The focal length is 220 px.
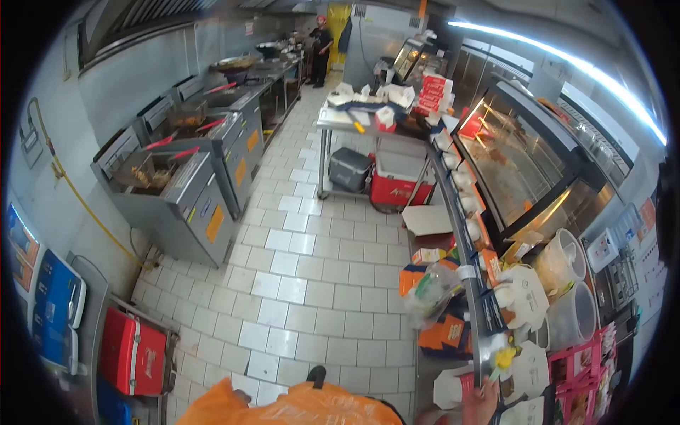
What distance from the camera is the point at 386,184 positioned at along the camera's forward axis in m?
1.772

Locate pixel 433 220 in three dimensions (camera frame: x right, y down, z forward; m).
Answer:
(0.796, 0.065, 1.777)

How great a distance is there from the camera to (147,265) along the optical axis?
4.077 feet

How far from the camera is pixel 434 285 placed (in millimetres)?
1047

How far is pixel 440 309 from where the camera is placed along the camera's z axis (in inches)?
37.34

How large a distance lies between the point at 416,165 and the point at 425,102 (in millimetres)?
526

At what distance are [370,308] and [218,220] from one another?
1.211 meters

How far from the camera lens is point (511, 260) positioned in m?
0.792

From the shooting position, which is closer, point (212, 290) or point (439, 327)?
point (439, 327)

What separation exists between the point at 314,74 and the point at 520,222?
391.6 cm

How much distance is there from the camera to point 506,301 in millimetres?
615

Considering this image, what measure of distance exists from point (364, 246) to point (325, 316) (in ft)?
2.205

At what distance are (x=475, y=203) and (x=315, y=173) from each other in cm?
157.7

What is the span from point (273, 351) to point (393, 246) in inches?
48.74

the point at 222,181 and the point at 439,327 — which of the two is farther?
the point at 222,181

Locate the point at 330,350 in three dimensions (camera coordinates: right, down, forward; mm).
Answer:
(-76, 903, 1215)

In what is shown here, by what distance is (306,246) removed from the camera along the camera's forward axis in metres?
1.701

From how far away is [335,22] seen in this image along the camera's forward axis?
7.366 ft

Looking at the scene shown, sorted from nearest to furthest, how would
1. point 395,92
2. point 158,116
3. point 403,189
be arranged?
point 158,116 → point 395,92 → point 403,189

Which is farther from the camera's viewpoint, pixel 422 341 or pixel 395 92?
pixel 395 92

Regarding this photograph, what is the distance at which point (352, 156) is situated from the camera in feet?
5.444

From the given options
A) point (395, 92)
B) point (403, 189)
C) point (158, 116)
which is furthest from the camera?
point (403, 189)

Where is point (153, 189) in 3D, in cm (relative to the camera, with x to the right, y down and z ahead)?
(-105.0, -12.9, 86.5)
